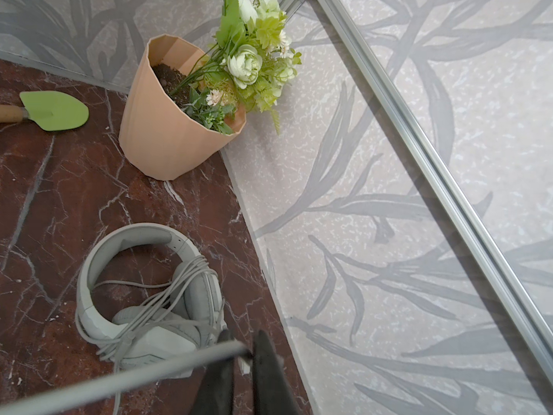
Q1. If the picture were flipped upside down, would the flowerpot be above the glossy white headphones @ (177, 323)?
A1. no

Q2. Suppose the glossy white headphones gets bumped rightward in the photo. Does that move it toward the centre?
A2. yes

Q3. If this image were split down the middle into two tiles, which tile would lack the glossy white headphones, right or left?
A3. right

